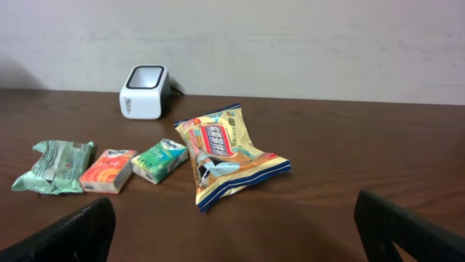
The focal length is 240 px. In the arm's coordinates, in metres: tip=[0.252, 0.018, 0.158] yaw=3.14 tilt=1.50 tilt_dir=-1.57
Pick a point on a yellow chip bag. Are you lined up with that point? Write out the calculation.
Yellow chip bag: at (231, 166)
Going straight down, the gripper lands: below the image
Offset right in the image ≈ -0.001 m
Offset up in the image ≈ 0.170 m
Image right, in the arm's axes = (cos(yaw), sin(yaw)) = (cos(3.14), sin(3.14)) = (-1.000, 0.002)
Image up, in the arm's axes = (-sin(yaw), cos(yaw)) = (-0.002, -1.000)
Move = offset right × image right + offset up × image up = -0.001 × (-1.000, 0.002) + 0.170 × (-0.002, -1.000) = (0.001, -0.170) m
New position = tip + move = (0.252, 0.018) + (0.001, -0.170) = (0.253, -0.152) m
Length of the move = √(0.001² + (-0.170)²) = 0.170 m
Lined up (within 0.02 m)? 0.170 ≥ 0.02, so no
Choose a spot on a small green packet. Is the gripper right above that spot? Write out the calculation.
Small green packet: at (52, 178)
Going straight down, the gripper lands: below the image
Offset right in the image ≈ -0.236 m
Offset up in the image ≈ 0.170 m
Image right, in the arm's axes = (cos(yaw), sin(yaw)) = (cos(3.14), sin(3.14)) = (-1.000, 0.002)
Image up, in the arm's axes = (-sin(yaw), cos(yaw)) = (-0.002, -1.000)
Move = offset right × image right + offset up × image up = -0.236 × (-1.000, 0.002) + 0.170 × (-0.002, -1.000) = (0.236, -0.170) m
New position = tip + move = (0.252, 0.018) + (0.236, -0.170) = (0.488, -0.152) m
Length of the move = √(0.236² + (-0.170)²) = 0.291 m
Lined up (within 0.02 m)? 0.291 ≥ 0.02, so no
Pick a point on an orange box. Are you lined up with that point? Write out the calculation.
Orange box: at (104, 178)
Going straight down, the gripper lands: below the image
Offset right in the image ≈ -0.172 m
Offset up in the image ≈ 0.177 m
Image right, in the arm's axes = (cos(yaw), sin(yaw)) = (cos(3.14), sin(3.14)) = (-1.000, 0.002)
Image up, in the arm's axes = (-sin(yaw), cos(yaw)) = (-0.002, -1.000)
Move = offset right × image right + offset up × image up = -0.172 × (-1.000, 0.002) + 0.177 × (-0.002, -1.000) = (0.172, -0.177) m
New position = tip + move = (0.252, 0.018) + (0.172, -0.177) = (0.424, -0.159) m
Length of the move = √(0.172² + (-0.177)²) = 0.247 m
Lined up (within 0.02 m)? 0.247 ≥ 0.02, so no
